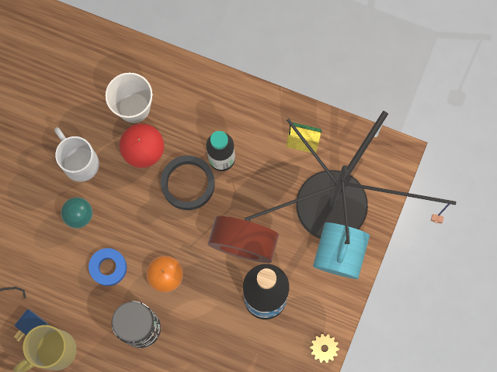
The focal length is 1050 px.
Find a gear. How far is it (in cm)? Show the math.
Location: (328, 344)
Edges: (316, 336), (332, 360)
Span in the image = sqrt((332 - 316)**2 + (360 - 336)**2) = 29 px
Physical span ~ 5.0 cm
Depth = focal length * physical span / span in the image = 1050 * 5.0 / 29 = 181.0 cm
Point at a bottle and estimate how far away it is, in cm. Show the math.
Location: (220, 151)
Edges: (208, 153), (234, 148)
Span in the image = sqrt((234 - 208)**2 + (153 - 148)**2) = 26 px
Physical span ~ 4.6 cm
Depth = focal length * physical span / span in the image = 1050 * 4.6 / 26 = 185.8 cm
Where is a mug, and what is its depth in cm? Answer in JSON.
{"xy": [47, 349], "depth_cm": 188.4}
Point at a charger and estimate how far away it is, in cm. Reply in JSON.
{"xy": [28, 323], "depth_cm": 185.4}
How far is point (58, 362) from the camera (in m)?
1.78
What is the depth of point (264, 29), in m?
2.96
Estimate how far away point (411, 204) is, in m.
2.85
